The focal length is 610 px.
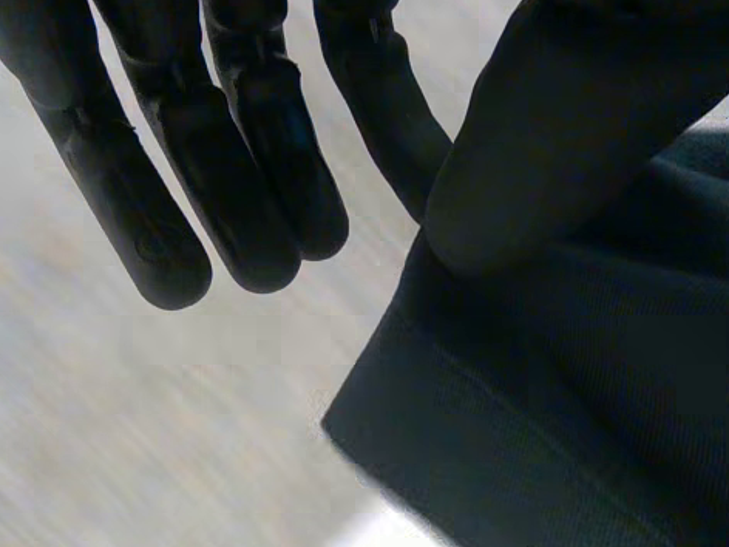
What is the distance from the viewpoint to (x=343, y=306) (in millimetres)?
610

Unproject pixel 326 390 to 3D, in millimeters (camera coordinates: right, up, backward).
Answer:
(-38, -117, -605)

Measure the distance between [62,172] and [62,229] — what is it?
0.177 ft

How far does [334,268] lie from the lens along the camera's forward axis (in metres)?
0.609

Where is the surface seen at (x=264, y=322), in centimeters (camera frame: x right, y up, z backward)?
(-9.9, -4.8, -59.4)

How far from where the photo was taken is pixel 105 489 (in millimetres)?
560

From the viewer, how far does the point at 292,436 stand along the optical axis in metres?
0.596

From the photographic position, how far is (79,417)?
557 millimetres

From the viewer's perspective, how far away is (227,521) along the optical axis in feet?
1.907

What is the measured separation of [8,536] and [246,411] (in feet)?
0.821

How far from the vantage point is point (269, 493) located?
0.590 metres

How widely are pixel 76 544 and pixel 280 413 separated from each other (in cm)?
23.0

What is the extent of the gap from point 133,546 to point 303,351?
24.9cm

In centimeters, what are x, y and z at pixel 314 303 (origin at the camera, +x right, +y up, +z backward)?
(-5.1, -3.0, -60.4)

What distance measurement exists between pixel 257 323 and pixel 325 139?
0.196m

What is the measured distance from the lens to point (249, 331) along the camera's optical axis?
0.591 m

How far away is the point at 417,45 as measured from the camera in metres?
0.632

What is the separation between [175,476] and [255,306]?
7.20 inches
